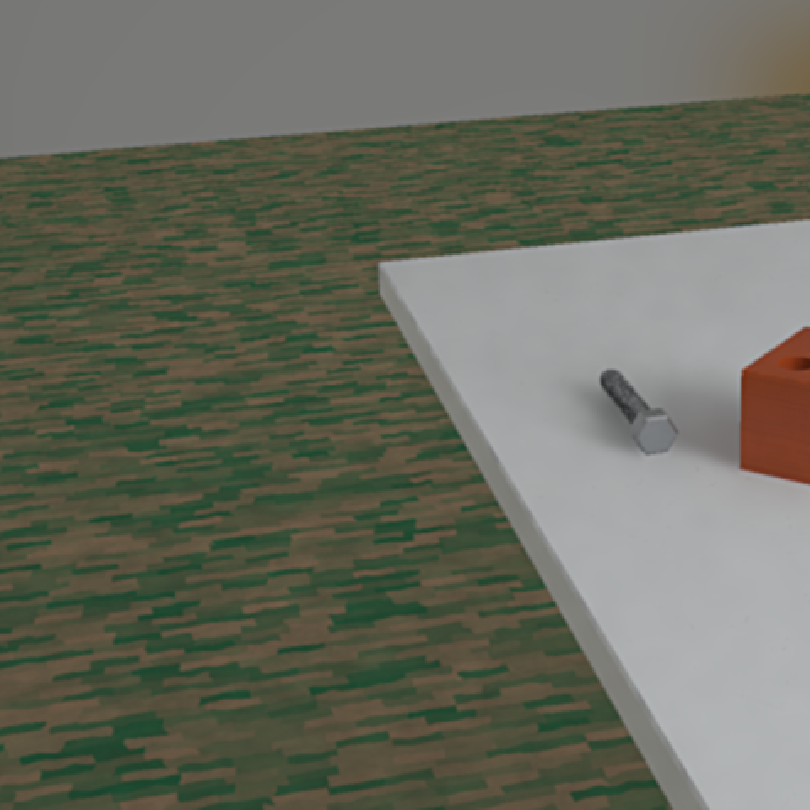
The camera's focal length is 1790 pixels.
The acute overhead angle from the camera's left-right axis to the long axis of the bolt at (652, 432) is 80°.
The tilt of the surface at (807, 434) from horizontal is 90°.
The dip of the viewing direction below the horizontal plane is 22°.
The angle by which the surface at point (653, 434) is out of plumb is 0°.
